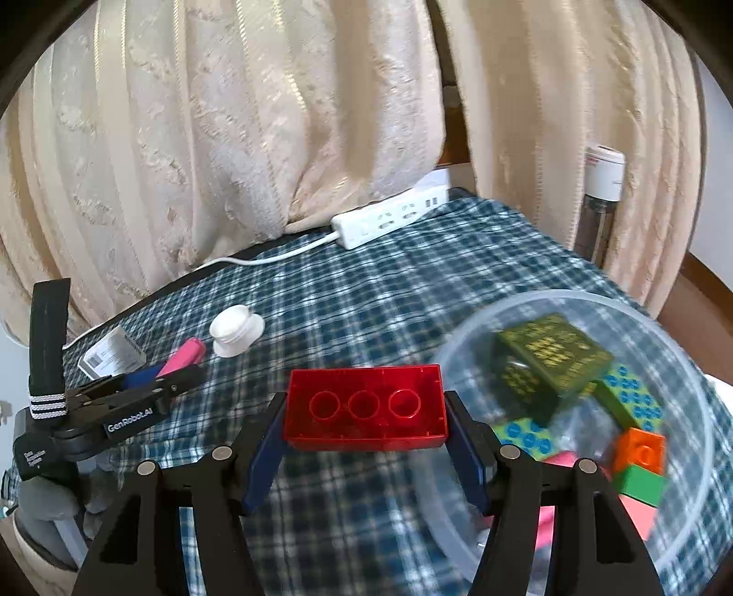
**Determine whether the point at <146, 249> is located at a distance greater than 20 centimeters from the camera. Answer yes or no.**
Yes.

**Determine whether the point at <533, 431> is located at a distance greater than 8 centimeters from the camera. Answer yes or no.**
Yes.

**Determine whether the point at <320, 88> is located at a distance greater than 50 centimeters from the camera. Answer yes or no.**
No.

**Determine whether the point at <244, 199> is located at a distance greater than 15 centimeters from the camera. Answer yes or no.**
Yes.

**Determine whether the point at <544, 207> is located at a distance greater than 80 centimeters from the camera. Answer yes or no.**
No.

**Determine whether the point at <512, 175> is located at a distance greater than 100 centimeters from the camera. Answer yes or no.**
No.

